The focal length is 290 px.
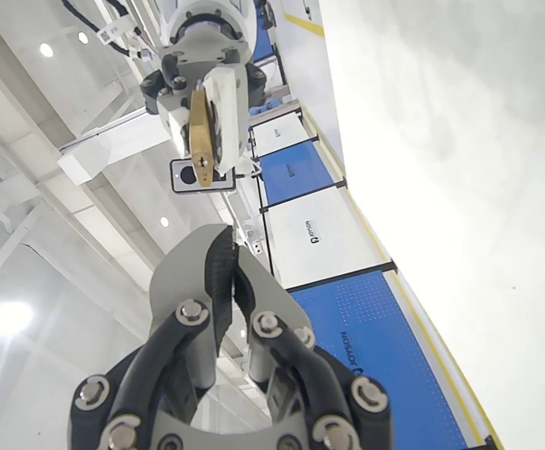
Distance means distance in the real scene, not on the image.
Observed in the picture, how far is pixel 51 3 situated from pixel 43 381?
480.1 cm

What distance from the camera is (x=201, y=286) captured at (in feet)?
0.304

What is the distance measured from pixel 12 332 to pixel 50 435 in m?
1.007

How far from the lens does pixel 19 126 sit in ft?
8.672

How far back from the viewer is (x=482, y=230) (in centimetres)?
27.2

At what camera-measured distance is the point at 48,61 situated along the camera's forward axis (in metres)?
3.472

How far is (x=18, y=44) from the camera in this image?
10.247 ft

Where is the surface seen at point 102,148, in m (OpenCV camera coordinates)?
(-1.892, -0.868, 3.010)

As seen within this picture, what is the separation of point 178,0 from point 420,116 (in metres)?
0.275

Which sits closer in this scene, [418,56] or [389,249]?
[418,56]

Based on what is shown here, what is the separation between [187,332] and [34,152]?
3803 millimetres

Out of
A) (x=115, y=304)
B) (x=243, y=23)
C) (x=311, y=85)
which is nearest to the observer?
(x=243, y=23)

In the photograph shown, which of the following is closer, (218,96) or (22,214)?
(218,96)

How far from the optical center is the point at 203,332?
79 millimetres

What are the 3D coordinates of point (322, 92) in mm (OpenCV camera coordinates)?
(590, -1582, 3591)

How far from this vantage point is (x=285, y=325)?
89mm

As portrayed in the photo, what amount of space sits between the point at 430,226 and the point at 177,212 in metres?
5.061

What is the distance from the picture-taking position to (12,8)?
10.125 ft

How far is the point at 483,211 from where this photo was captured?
0.871 feet

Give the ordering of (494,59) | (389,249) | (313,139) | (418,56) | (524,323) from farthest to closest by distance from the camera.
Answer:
(313,139) > (389,249) > (418,56) > (524,323) > (494,59)

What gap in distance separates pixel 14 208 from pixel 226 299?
346.6cm

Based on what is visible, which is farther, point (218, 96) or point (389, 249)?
point (389, 249)

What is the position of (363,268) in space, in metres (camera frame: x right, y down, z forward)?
(0.829, 0.395, 2.665)
